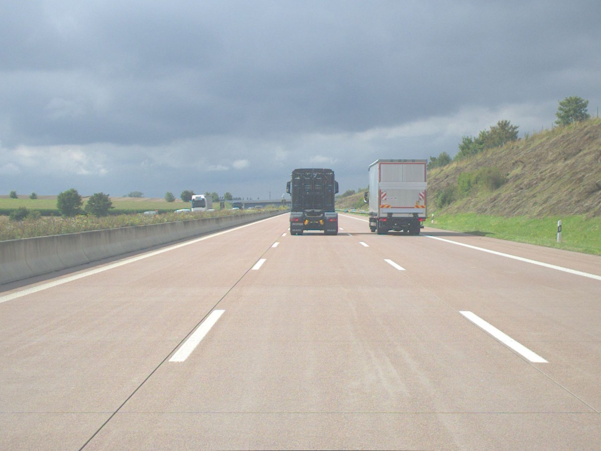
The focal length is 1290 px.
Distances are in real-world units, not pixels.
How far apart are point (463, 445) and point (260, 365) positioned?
4.20 m

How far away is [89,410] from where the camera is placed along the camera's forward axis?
31.4 feet

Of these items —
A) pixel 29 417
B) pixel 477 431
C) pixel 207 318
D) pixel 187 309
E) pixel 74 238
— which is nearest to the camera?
pixel 477 431

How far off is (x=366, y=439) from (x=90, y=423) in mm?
1951

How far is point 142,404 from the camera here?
32.0 feet

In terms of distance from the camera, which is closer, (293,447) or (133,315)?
(293,447)

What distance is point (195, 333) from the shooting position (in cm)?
1515

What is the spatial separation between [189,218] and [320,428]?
51.7 meters

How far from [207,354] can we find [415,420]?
14.3 ft

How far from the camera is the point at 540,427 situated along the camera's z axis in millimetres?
8783

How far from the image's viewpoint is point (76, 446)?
8.15 meters

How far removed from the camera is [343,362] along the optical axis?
12.4 metres

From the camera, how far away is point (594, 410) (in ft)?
31.4

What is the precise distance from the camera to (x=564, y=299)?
2072 centimetres

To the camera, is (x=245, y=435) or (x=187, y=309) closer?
(x=245, y=435)

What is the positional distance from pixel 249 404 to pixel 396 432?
161 centimetres

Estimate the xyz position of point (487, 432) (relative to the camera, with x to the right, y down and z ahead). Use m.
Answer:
(1.25, 1.36, 8.56)

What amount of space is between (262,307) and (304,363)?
6.44 meters

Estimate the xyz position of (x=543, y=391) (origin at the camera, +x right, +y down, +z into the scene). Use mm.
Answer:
(1982, 1343, 10475)

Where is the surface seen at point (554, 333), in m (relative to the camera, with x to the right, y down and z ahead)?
(3.05, 1.28, 15.37)

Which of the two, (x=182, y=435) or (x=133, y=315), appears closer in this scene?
(x=182, y=435)

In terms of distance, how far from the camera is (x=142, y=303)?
19444mm

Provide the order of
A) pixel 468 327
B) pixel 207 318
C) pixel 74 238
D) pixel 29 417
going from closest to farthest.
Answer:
pixel 29 417
pixel 468 327
pixel 207 318
pixel 74 238
